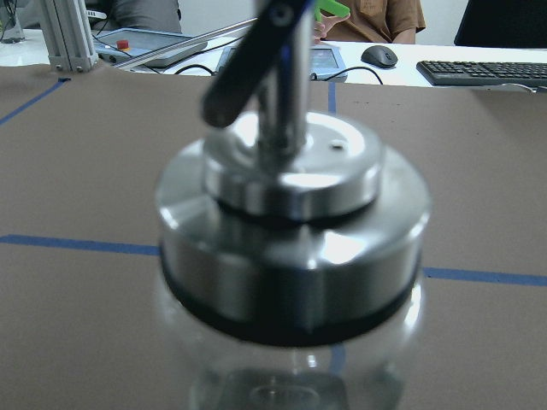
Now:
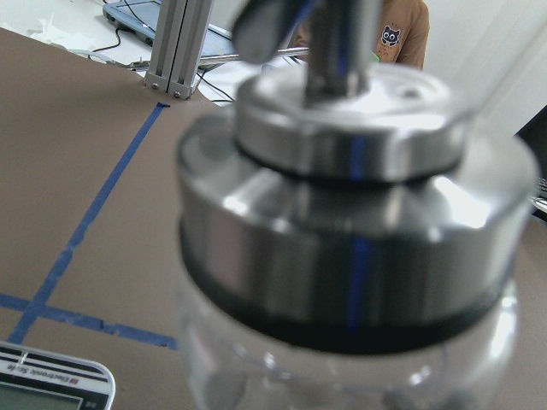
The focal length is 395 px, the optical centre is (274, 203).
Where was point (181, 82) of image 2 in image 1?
[78, 55]
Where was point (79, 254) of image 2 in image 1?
out of view
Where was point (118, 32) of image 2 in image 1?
hidden
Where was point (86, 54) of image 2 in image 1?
hidden
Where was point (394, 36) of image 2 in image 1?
out of view
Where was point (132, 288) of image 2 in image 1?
out of view
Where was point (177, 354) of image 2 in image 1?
out of view
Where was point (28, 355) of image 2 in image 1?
out of view
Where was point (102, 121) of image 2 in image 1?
out of view
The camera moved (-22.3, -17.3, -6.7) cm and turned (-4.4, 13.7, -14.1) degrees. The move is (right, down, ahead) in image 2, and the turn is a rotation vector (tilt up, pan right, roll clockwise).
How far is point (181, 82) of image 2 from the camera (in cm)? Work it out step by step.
Same point in image 1: (78, 55)
Lens distortion: small
Without the rotation = (78, 55) rotated by (4.4, -13.7, 14.1) degrees = (-11, -74)
Shift in x = -11 − 181 = -192 px
Pixels from centre = -11 − 274 = -285 px
Depth = (focal length × move right − pixels from centre × move ahead) ÷ shift = (395 × (-22.3) − (-285) × (-6.7)) ÷ (-192) = (-8808.5 − 1909.5) ÷ (-192) = -10718 ÷ (-192) = 55.8 cm
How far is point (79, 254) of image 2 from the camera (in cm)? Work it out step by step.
Same point in image 1: out of view, so can't triangulate
Estimated depth ≈ 33.4 cm
